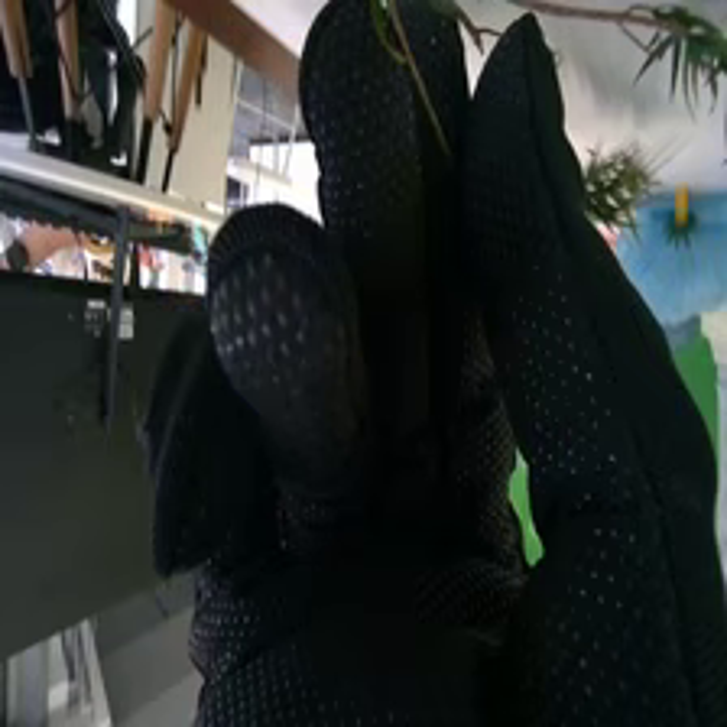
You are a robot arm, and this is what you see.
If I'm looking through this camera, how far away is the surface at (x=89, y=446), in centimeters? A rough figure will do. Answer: 76
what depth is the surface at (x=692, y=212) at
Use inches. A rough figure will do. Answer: 6
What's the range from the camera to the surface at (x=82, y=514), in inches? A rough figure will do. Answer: 30
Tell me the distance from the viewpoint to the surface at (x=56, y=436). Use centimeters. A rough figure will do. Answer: 73
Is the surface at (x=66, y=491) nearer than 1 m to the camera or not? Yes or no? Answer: yes
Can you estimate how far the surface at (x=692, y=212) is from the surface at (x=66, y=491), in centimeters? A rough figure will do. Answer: 98
